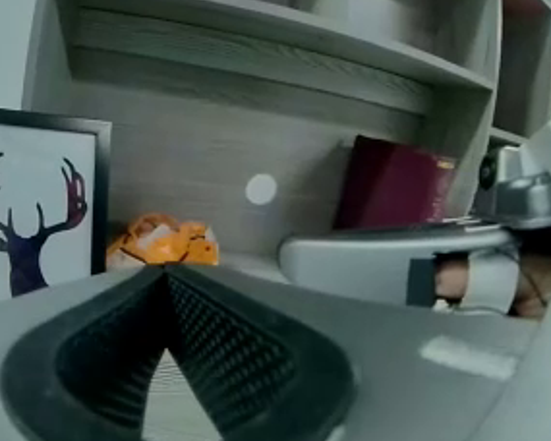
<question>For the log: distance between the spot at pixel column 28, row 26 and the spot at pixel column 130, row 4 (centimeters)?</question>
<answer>approx. 17.6 cm</answer>
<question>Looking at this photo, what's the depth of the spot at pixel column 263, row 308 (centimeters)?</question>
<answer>approx. 8.8 cm</answer>
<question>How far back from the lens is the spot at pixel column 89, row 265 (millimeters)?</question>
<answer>approx. 251 mm</answer>
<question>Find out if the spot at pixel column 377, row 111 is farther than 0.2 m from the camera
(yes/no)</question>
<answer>yes</answer>
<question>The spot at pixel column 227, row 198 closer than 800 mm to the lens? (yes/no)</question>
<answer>yes</answer>
